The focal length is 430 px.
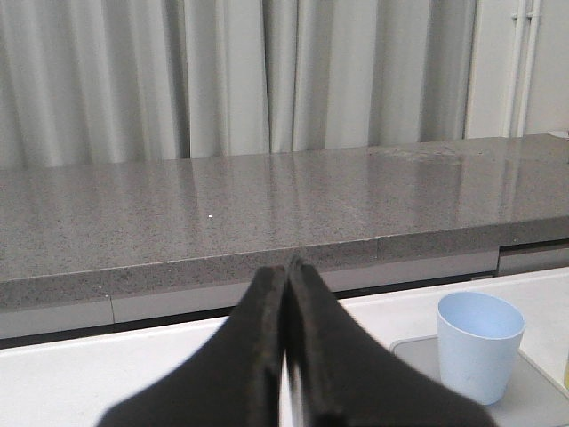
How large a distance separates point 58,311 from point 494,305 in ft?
1.693

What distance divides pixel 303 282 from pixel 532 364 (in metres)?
0.461

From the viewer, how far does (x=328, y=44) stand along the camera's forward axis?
1.184 metres

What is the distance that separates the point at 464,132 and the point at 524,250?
2.246ft

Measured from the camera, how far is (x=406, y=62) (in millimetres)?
1226

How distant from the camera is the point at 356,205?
760 mm

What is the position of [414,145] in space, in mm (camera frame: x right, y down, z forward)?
(368, -137, 1242)

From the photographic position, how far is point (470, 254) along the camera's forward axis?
68.9 centimetres

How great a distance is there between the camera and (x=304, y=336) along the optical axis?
0.276 ft

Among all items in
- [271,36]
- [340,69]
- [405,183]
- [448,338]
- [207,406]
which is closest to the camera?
[207,406]

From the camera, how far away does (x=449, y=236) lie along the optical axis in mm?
654

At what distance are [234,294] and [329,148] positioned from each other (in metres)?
0.734

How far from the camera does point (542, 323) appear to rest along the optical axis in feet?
1.913

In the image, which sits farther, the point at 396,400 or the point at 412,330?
the point at 412,330

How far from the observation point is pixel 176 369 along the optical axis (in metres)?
0.070

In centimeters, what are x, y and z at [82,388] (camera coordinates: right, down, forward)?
(-22.6, 21.6, 48.9)

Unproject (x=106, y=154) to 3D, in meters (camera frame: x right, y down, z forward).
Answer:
(-0.458, -0.101, 1.121)

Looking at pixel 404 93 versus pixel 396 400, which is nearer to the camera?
pixel 396 400

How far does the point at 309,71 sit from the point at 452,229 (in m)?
0.656

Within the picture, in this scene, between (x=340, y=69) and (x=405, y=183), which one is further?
(x=340, y=69)

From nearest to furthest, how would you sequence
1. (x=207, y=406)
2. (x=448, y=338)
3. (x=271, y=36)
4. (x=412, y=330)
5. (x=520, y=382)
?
(x=207, y=406)
(x=448, y=338)
(x=520, y=382)
(x=412, y=330)
(x=271, y=36)

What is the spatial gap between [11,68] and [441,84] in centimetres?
112.3

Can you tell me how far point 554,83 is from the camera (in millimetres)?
1318
